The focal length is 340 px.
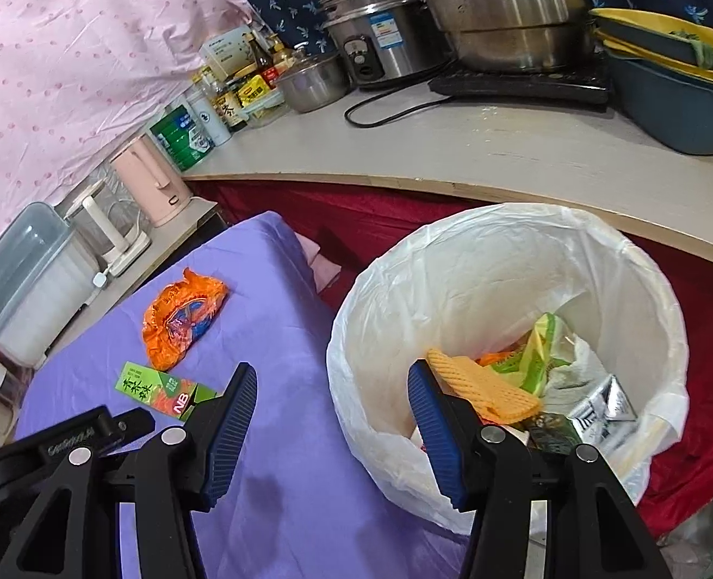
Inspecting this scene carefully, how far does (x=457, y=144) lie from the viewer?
366 mm

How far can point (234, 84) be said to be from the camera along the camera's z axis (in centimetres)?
89.5

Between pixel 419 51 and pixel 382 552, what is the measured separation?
763mm

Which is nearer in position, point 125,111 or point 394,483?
point 394,483

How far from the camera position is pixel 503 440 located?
0.07 metres

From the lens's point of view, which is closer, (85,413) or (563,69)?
(85,413)

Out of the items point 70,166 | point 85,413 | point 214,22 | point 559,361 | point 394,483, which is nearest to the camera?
point 85,413

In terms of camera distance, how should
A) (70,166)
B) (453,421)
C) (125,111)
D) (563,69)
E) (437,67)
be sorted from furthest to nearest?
(125,111)
(70,166)
(437,67)
(563,69)
(453,421)

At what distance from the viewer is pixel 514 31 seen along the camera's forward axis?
30.5 cm

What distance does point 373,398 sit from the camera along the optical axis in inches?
8.80

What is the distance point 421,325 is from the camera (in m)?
0.33

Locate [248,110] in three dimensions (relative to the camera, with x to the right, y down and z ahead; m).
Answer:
(-0.283, -0.481, 0.780)

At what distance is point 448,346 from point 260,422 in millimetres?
214

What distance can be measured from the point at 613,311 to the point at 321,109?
2.363 ft

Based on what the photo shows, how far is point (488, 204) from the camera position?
1.031 feet

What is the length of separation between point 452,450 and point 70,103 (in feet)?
3.74

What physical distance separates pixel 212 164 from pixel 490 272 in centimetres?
73.8

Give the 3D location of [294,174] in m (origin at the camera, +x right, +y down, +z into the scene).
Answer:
(-0.093, -0.175, 0.487)

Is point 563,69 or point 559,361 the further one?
point 563,69

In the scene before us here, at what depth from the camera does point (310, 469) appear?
21.5 centimetres

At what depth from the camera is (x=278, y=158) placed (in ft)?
1.85

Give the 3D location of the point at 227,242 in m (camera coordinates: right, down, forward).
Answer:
(-0.197, -0.072, 0.486)

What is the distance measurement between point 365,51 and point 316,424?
0.66m
